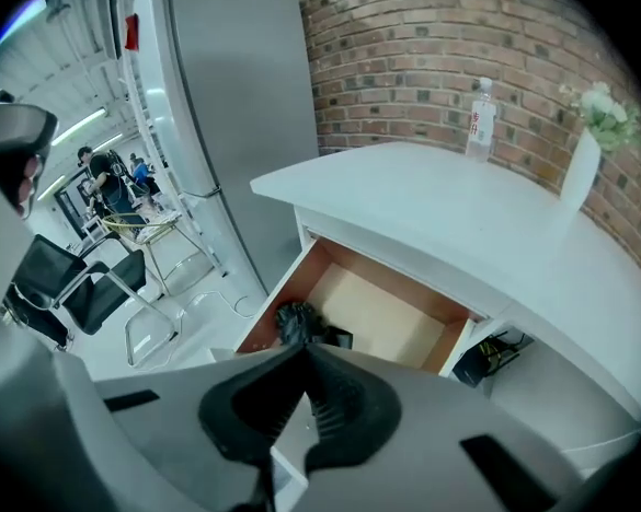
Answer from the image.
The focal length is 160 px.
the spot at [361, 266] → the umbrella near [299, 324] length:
0.155 meters
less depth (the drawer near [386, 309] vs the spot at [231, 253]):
The drawer near [386, 309]
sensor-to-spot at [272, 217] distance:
0.631 meters
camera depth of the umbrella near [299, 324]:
0.271 meters
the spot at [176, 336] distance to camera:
0.706 meters
